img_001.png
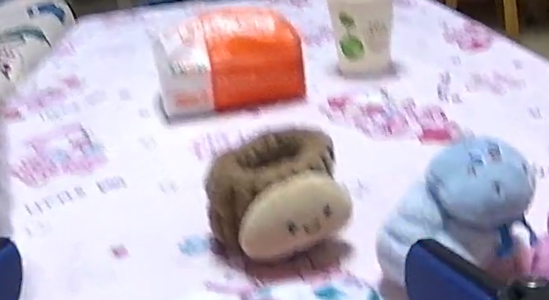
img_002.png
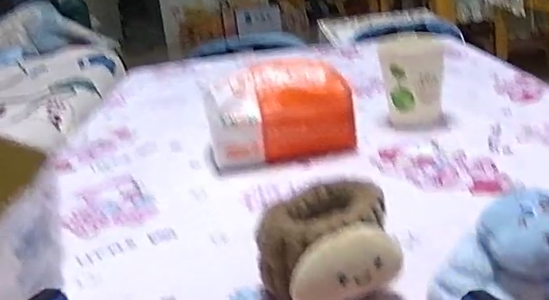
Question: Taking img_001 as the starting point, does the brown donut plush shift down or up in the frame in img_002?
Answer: down

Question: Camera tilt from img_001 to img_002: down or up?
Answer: up

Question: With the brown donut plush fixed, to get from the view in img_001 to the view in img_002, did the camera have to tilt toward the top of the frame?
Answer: yes

